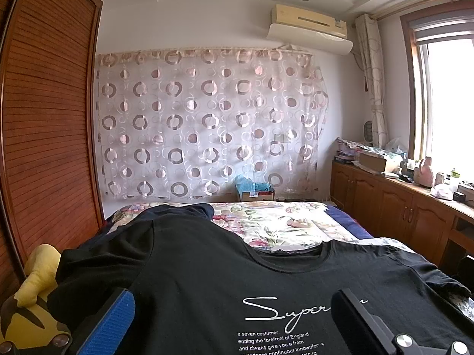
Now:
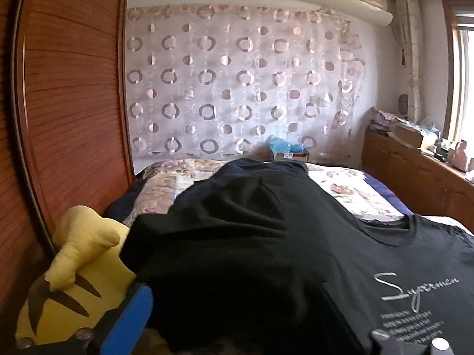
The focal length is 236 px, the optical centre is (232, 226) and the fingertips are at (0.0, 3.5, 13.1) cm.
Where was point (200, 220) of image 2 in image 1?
[98, 254]
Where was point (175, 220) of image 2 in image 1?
[86, 253]
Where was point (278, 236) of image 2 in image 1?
[136, 264]
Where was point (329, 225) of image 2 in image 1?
[200, 257]
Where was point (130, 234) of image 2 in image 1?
[59, 263]
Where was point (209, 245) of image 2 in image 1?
[95, 269]
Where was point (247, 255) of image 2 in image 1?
[108, 275]
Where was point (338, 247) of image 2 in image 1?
[196, 273]
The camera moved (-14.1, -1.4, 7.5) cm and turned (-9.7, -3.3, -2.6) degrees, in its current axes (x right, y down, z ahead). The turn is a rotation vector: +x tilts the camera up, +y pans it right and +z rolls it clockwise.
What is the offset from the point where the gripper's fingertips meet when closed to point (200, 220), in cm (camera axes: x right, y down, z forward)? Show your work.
Match in image 1: (98, 254)
Lens distortion: too large to triangulate
Depth by eye ≈ 22.7 cm
Right of the camera = (x - centre x) · depth / focal length = (200 - 232) · 22.7 / 236 = -3.1 cm
Down from the camera = (y - centre y) · depth / focal length = (220 - 226) · 22.7 / 236 = -0.6 cm
From the fingertips = (right, down, depth) - fingertips = (-3.1, -0.6, 22.7) - (0.0, 3.5, 13.1) = (-3.1, -4.1, 9.6) cm
Is that point where the fingertips would close? no
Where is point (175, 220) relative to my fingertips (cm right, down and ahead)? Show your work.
Match in image 1: (86, 253)
Lens distortion: too large to triangulate
Depth by eye ≈ 23.5 cm
Right of the camera = (x - centre x) · depth / focal length = (175 - 232) · 23.5 / 236 = -5.7 cm
Down from the camera = (y - centre y) · depth / focal length = (220 - 226) · 23.5 / 236 = -0.6 cm
From the fingertips = (right, down, depth) - fingertips = (-5.7, -0.6, 23.5) - (0.0, 3.5, 13.1) = (-5.7, -4.1, 10.4) cm
Is that point where the fingertips would close? no
